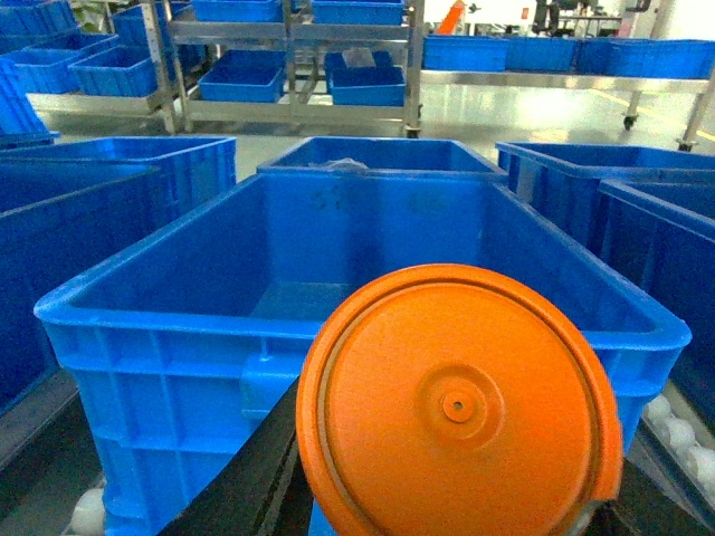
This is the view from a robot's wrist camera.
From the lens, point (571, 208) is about 65 centimetres away.
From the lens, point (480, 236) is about 60 centimetres away.
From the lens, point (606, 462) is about 6 centimetres away.
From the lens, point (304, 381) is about 7 centimetres away.
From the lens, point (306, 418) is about 6 centimetres away.
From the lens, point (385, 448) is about 6 centimetres away.
